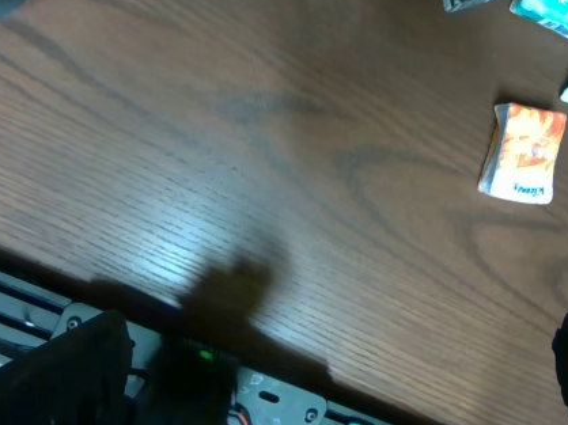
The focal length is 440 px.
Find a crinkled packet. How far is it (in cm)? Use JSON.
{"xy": [530, 129], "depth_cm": 33.4}
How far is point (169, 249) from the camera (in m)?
0.33
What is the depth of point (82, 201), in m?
0.32
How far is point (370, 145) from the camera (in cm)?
35.0
